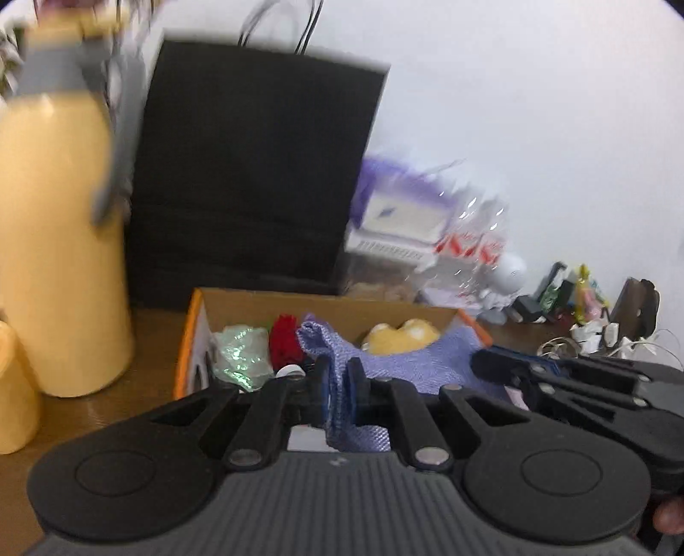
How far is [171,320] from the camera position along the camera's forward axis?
0.344 metres

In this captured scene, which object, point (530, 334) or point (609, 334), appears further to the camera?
point (609, 334)

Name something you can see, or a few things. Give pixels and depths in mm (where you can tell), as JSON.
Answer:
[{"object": "tall yellow flask", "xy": [59, 239]}, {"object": "black paper bag", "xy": [256, 170], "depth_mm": 314}, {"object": "yellow plush", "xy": [402, 336], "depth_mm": 350}, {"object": "purple woven cloth", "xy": [406, 364]}, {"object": "open cardboard box", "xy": [299, 299], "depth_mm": 334}, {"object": "green crinkly wrapper", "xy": [240, 347], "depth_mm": 270}]

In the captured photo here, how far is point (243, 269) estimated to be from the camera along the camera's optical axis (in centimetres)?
36.3

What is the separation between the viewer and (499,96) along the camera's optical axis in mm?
411

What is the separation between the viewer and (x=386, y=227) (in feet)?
1.060

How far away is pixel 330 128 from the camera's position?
0.996 ft

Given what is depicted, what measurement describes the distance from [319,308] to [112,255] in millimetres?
216

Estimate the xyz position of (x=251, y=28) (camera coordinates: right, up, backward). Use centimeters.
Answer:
(-11.5, 33.4, -30.2)

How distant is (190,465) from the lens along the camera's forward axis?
2.07 inches

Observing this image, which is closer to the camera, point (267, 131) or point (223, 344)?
point (223, 344)

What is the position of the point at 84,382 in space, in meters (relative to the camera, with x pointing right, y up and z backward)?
(-0.228, -0.085, -0.206)

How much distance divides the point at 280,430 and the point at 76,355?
9.44 inches

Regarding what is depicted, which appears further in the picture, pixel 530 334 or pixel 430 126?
pixel 530 334

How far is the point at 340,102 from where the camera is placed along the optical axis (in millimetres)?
291

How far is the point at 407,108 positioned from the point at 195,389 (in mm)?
437

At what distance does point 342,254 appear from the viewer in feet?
1.256

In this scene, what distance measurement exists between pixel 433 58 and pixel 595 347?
2.236 ft
